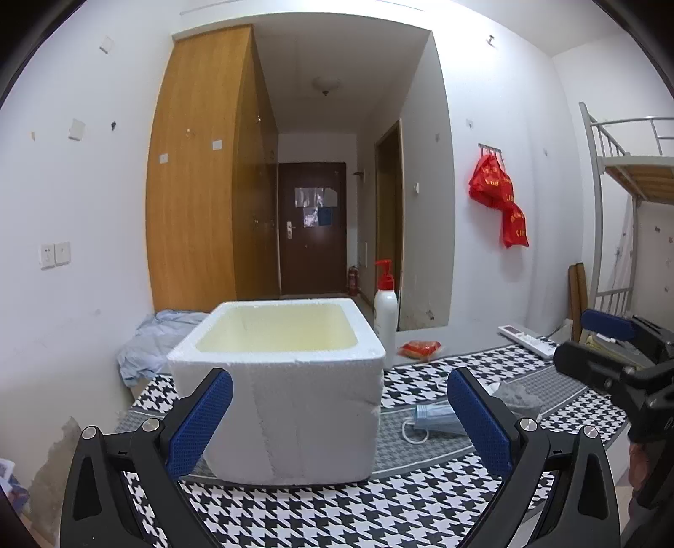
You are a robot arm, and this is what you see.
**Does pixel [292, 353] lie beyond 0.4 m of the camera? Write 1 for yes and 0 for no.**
0

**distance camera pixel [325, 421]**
Approximately 19.6 cm.

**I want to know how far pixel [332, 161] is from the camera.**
Approximately 362.2 cm.

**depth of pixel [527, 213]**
Its depth is about 141.3 cm.

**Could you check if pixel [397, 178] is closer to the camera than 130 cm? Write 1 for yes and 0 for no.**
0

